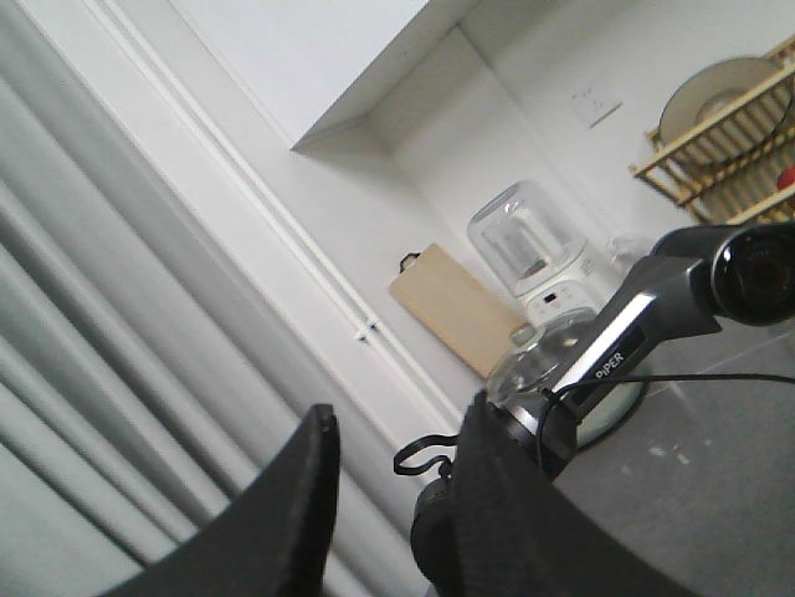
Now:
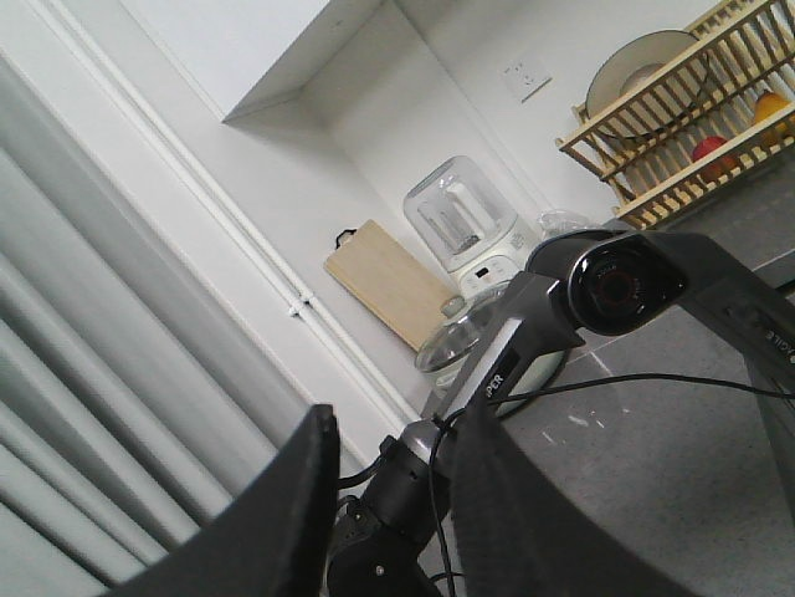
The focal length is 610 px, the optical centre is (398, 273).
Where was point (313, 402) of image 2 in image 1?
[381, 428]
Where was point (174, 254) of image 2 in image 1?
[250, 279]
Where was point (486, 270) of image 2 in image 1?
[554, 296]
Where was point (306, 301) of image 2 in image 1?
[372, 325]
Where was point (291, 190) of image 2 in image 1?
[358, 216]
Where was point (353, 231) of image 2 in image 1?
[417, 255]
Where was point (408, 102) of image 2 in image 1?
[472, 128]
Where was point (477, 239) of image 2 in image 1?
[544, 264]
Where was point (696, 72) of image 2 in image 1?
[780, 99]
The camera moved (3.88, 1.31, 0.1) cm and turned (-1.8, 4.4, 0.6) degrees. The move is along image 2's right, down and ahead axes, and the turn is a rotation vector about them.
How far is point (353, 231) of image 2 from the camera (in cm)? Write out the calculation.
Same point in image 1: (417, 255)
Lens distortion: small
Without the rotation = (417, 255) rotated by (1.8, -4.4, -0.6) degrees = (370, 236)
Parallax in x = 370 - 353 = 17 px
Pixels from centre = 370 - 398 = -28 px
Depth = (focal length * move right - pixels from centre * move ahead) / parallax = (610 * 3.88 - (-28) * 0.1) / 17 = (2366.8 - (-2.8)) / 17 = 2369.6 / 17 = 139.4 cm
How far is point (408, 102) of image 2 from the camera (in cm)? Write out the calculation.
Same point in image 1: (472, 128)
Lens distortion: small
Without the rotation = (472, 128) rotated by (1.8, -4.4, -0.6) degrees = (424, 108)
Parallax in x = 424 - 408 = 16 px
Pixels from centre = 424 - 398 = 26 px
Depth = (focal length * move right - pixels from centre * move ahead) / parallax = (610 * 3.88 - 26 * 0.1) / 16 = (2366.8 - 2.6) / 16 = 2364.2 / 16 = 147.8 cm
